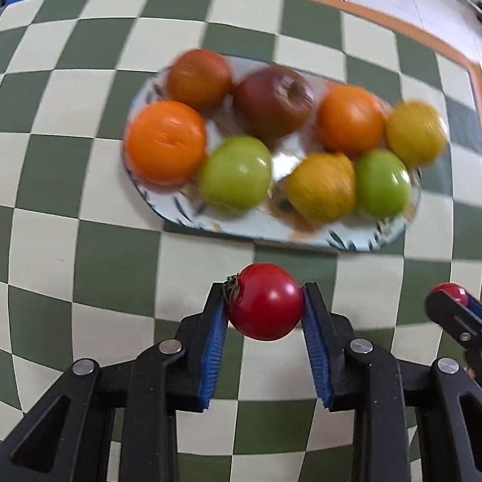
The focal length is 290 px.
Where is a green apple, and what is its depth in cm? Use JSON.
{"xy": [235, 177], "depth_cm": 19.9}
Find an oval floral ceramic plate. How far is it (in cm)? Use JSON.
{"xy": [272, 222], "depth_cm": 23.7}
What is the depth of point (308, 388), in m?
0.246
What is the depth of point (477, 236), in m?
0.309
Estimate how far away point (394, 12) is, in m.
1.274
